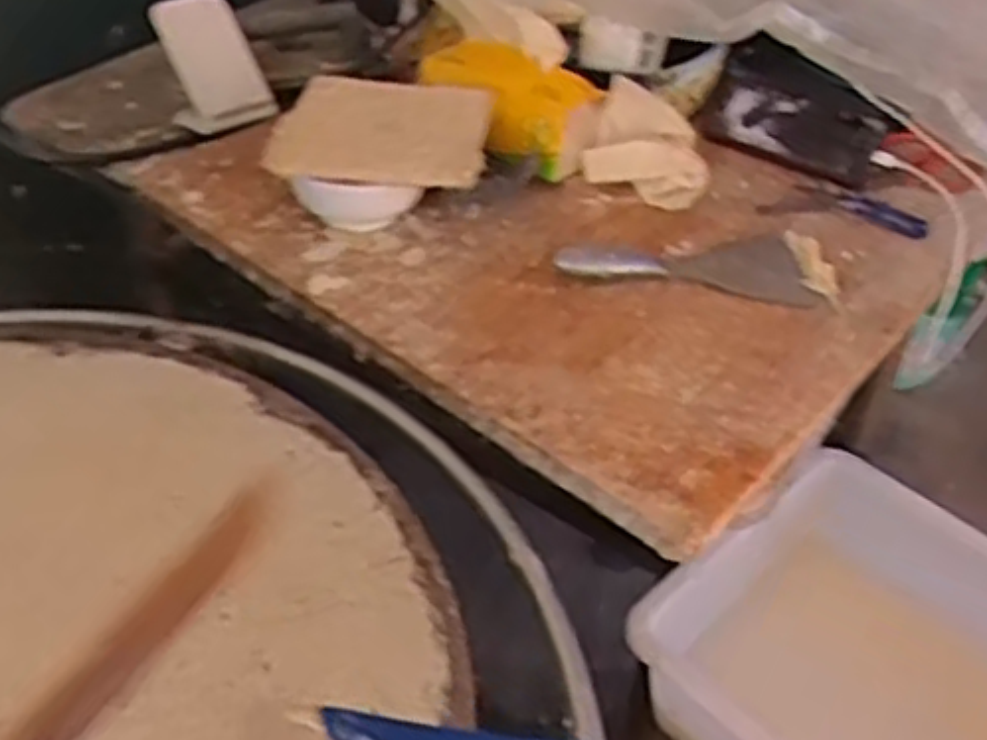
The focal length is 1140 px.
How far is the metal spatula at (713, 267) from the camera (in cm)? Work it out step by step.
Edges: (553, 259), (822, 296)
Real size ~ 22.2 cm
Size in pixels = sqrt((822 - 553)**2 + (296 - 259)**2) = 272 px
Depth = focal length * real size / size in pixels = 1140 * 22.2 / 272 = 93.0 cm
